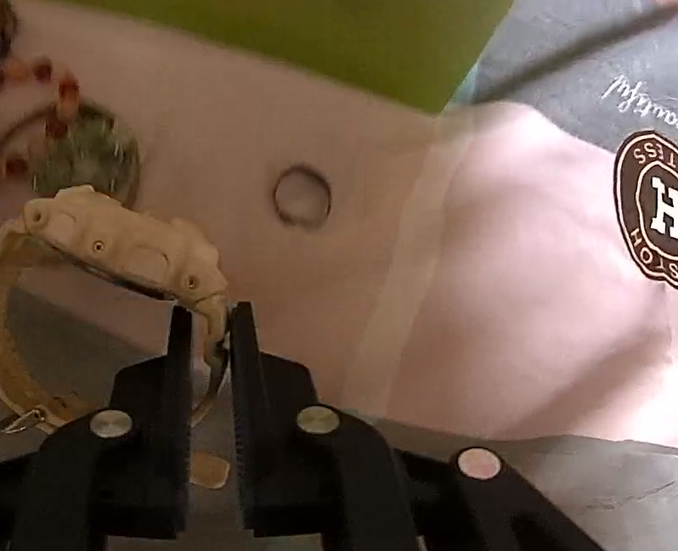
camera to the spot at (77,97) longer than camera to the spot at (251,431)?
A) Yes B) No
=> A) Yes
please estimate depth for the spot at (110,243)
A) 3 cm B) 5 cm C) 10 cm
=> C) 10 cm
Next: the spot at (215,296) or the spot at (340,334), which is closer to the camera?
A) the spot at (215,296) B) the spot at (340,334)
=> A) the spot at (215,296)
